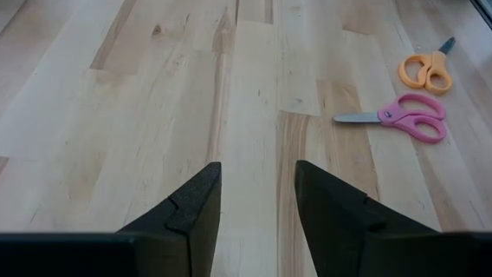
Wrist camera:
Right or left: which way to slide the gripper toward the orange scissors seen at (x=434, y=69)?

right

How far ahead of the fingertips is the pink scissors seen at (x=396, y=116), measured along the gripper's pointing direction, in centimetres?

15.4

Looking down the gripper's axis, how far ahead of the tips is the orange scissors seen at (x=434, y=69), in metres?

0.220

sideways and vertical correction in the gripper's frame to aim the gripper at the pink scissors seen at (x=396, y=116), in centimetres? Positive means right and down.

+14.3, +2.9

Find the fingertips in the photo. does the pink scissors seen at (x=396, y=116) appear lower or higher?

higher

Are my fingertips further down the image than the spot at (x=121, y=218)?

no

